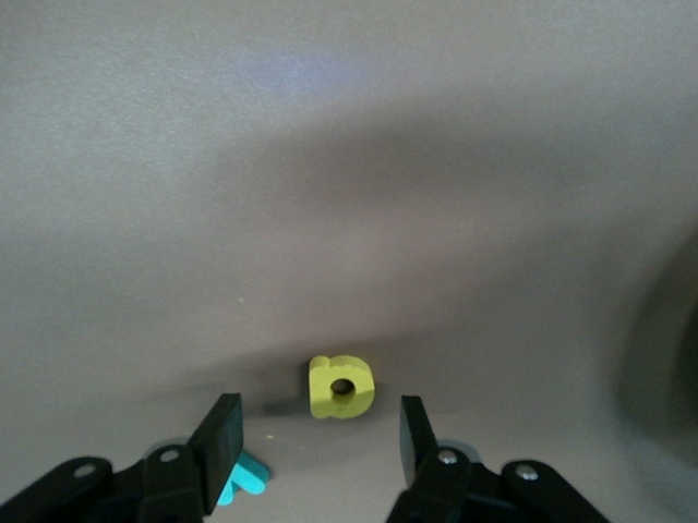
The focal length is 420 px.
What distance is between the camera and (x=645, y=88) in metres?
0.140

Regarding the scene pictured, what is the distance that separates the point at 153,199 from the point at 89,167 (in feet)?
0.076

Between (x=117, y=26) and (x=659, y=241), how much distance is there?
0.200 metres

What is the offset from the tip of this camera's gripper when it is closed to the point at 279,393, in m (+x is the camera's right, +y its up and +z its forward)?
(-0.018, 0.007, 0.007)

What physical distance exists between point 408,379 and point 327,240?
0.217 feet

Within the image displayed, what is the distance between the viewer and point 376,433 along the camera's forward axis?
17.7 centimetres

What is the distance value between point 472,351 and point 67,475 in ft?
0.443

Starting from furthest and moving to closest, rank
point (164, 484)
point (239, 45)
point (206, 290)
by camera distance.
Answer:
point (206, 290)
point (239, 45)
point (164, 484)

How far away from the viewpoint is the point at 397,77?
0.450 feet

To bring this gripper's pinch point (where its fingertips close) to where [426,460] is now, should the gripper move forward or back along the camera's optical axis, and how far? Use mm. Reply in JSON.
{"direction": "back", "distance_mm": 51}

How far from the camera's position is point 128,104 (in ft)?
0.452

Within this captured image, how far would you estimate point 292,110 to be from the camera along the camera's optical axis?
13.9cm

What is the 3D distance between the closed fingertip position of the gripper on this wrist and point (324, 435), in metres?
0.018

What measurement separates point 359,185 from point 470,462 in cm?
9.2

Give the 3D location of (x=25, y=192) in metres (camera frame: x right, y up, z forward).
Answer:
(-0.113, 0.025, 0.145)

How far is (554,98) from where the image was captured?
14.0cm

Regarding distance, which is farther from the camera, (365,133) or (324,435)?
(324,435)

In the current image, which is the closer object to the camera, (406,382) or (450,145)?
(450,145)

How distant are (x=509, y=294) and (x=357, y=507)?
0.385ft

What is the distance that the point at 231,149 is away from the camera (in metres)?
0.143

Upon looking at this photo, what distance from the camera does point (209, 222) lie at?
150 mm

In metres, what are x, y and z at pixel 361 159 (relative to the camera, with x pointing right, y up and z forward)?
(0.003, 0.035, 0.144)

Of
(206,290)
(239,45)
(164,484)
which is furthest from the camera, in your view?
(206,290)

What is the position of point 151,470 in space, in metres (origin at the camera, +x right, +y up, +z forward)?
(-0.052, -0.054, 0.108)

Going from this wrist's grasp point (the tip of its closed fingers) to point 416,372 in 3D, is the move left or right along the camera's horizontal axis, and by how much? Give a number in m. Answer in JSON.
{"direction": "right", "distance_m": 0.037}

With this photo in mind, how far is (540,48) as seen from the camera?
0.444 feet

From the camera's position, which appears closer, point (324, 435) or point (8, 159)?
point (8, 159)
